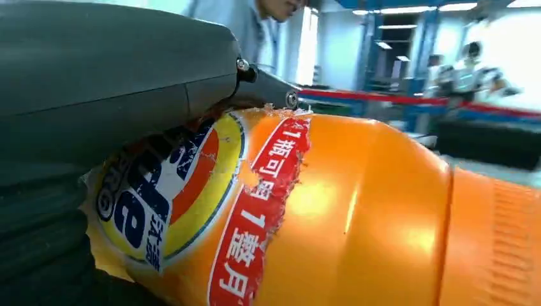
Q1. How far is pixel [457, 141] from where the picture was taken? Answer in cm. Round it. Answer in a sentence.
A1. The camera sees pixel [457, 141] at a depth of 72 cm.

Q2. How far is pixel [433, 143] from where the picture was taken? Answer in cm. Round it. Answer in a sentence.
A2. The camera sees pixel [433, 143] at a depth of 75 cm.

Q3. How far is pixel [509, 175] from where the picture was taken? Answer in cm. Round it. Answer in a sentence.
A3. The camera sees pixel [509, 175] at a depth of 61 cm.

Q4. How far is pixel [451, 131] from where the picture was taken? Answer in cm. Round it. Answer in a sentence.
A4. The camera sees pixel [451, 131] at a depth of 72 cm.

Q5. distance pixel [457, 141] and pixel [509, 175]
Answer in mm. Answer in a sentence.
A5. The estimated distance from pixel [509, 175] to pixel [457, 141] is 140 mm.

